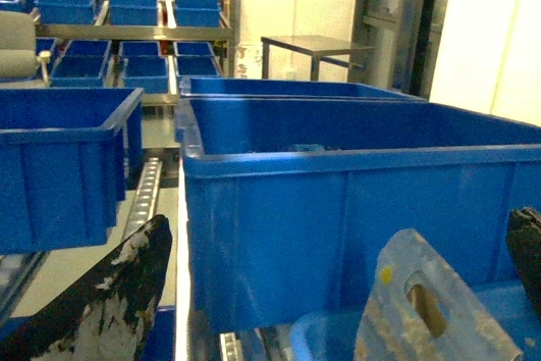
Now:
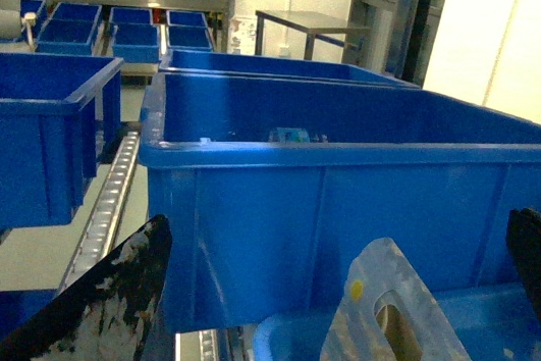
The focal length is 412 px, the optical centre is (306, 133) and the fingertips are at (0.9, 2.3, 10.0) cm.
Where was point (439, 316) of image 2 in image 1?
[462, 286]
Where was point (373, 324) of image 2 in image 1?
[403, 302]
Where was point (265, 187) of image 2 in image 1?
[296, 192]
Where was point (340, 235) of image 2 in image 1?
[365, 235]
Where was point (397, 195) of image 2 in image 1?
[415, 196]
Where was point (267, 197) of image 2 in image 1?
[298, 202]
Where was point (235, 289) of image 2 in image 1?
[270, 289]
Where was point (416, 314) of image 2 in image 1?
[441, 287]
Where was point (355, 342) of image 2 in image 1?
[388, 319]
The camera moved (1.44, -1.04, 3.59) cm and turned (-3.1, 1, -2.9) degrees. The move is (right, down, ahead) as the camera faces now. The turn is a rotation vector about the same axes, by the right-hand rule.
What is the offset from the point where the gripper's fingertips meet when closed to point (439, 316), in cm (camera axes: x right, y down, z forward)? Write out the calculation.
Match in image 1: (462, 286)
Lens distortion: small
Without the rotation = (462, 286) rotated by (3.1, -1, 2.9) degrees = (444, 268)
Shift in y = 268 - 316 = -48 px
Pixels from centre = 268 - 133 = 135 px
Depth = (focal length × move down - pixels from centre × move ahead) / shift = (412 × (-1.04) - 135 × 3.59) / (-48) = (-428.48 - 484.65) / (-48) = -913.13 / (-48) = 19.0 cm
Right of the camera ≈ 6.3 cm
Down from the camera ≈ 8.6 cm
Offset = (right, down, depth) - fingertips = (6.3, 8.6, 19.0) - (0.9, 2.3, 10.0) = (5.4, 6.3, 9.0) cm
Is that point where the fingertips would close? no
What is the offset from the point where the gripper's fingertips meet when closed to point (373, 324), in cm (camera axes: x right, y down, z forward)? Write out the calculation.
Match in image 1: (403, 302)
Lens distortion: small
Without the rotation = (403, 302) rotated by (3.1, -1, 2.9) degrees = (386, 280)
Shift in y = 280 - 324 = -44 px
Pixels from centre = 280 - 133 = 147 px
Depth = (focal length × move down - pixels from centre × move ahead) / shift = (412 × (-1.04) - 147 × 3.59) / (-44) = (-428.48 - 527.73) / (-44) = -956.21 / (-44) = 21.7 cm
Right of the camera ≈ 3.6 cm
Down from the camera ≈ 10.2 cm
Offset = (right, down, depth) - fingertips = (3.6, 10.2, 21.7) - (0.9, 2.3, 10.0) = (2.7, 7.9, 11.7) cm
Is that point where the fingertips would close? no
